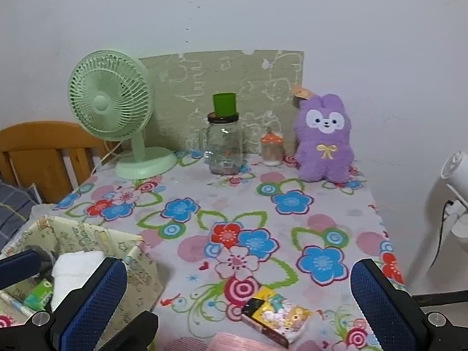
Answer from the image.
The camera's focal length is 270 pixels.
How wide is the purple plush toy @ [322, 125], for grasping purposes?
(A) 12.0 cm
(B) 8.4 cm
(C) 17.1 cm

A

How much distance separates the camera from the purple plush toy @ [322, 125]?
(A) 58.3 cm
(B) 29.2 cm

A

